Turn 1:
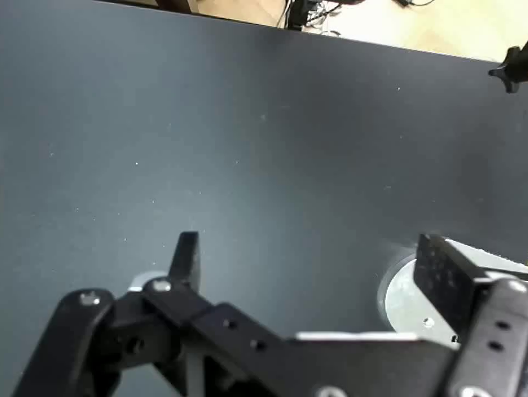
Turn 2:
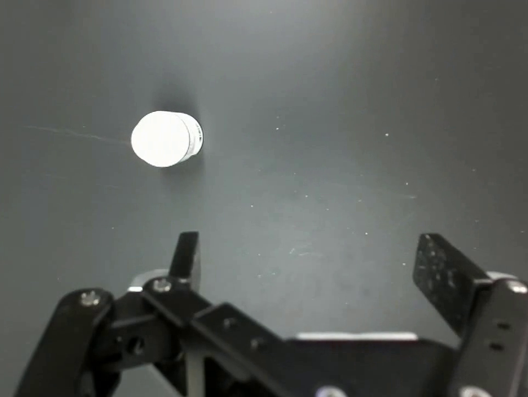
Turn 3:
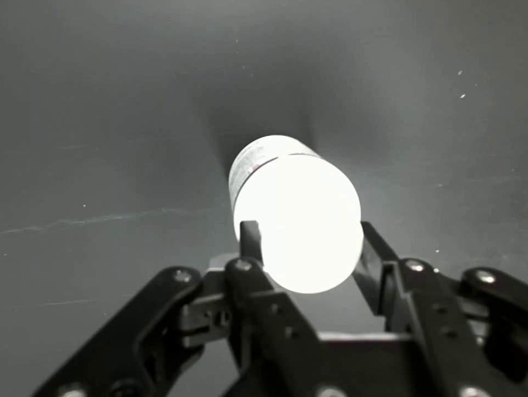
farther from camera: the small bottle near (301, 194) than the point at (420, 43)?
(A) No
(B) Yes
(A) No
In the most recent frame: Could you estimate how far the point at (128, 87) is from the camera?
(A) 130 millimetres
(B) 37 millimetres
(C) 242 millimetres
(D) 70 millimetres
(C) 242 millimetres
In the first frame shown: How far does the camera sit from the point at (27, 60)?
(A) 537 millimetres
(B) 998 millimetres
(A) 537 millimetres
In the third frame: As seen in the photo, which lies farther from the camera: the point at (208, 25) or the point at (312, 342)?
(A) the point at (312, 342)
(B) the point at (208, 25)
(B) the point at (208, 25)
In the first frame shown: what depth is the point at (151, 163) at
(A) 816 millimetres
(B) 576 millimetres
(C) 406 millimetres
(B) 576 millimetres
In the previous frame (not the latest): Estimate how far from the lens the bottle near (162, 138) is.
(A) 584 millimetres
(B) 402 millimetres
(B) 402 millimetres
